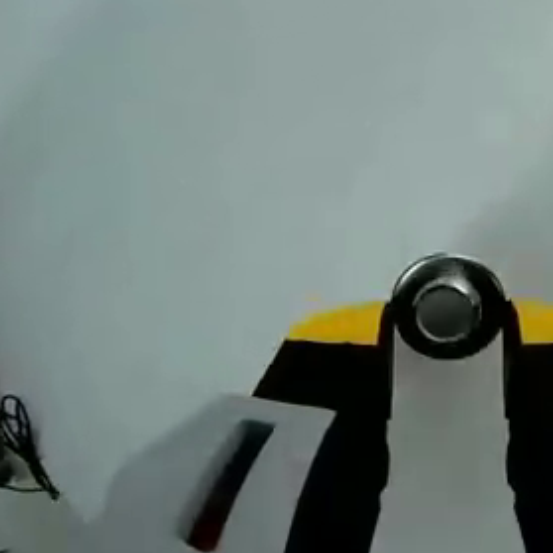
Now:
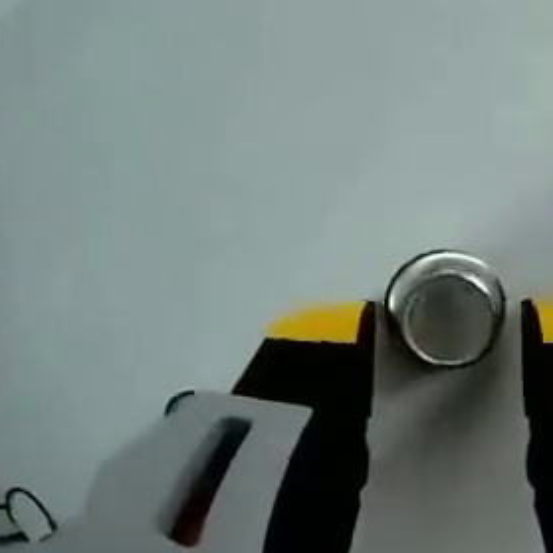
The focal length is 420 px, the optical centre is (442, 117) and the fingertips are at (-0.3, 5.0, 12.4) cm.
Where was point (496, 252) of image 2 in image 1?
[483, 252]
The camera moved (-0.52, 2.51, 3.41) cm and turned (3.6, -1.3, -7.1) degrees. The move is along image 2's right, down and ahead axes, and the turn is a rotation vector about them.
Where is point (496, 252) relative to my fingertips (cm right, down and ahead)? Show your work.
Match in image 1: (483, 252)
Lens distortion: small
Corrected for the turn = (483, 252) rotated by (-3.6, 1.3, 7.1) degrees = (475, 287)
Disparity in y = 287 − 252 = 35 px
Pixels from centre = 287 − 117 = 170 px
Depth = (focal length × move down − pixels from centre × move ahead) ÷ disparity = (420 × 2.51 − 170 × 3.41) ÷ 35 = (1054.2 − 579.7) ÷ 35 = 474.5 ÷ 35 = 13.6 cm
Right of the camera ≈ 1.8 cm
Down from the camera ≈ 4.6 cm
From the fingertips = (right, down, depth) − fingertips = (1.8, 4.6, 13.6) − (-0.3, 5.0, 12.4) = (2.1, -0.4, 1.2) cm
Is that point where the fingertips would close? maybe
